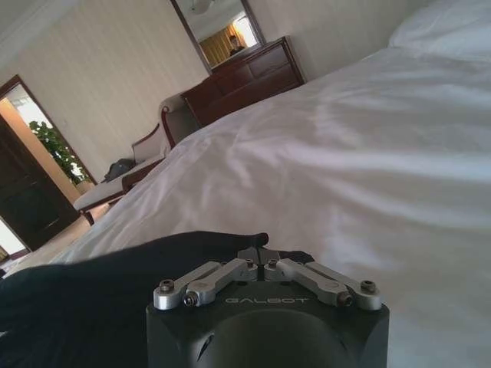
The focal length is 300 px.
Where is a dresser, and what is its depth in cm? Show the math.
Location: (261, 73)
Opposite edges: (188, 104), (294, 59)
Size in pixels = sqrt((294 - 188)^2 + (104 - 59)^2) = 115 px
True size: about 113.9 cm
Distance from the camera = focal length * true size / size in pixels = 300 * 113.9 / 115 = 297.1 cm
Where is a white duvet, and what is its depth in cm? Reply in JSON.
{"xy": [360, 168], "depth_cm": 40.4}
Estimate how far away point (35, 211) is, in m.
4.391
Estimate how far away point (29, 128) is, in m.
4.668
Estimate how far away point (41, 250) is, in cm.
407.1
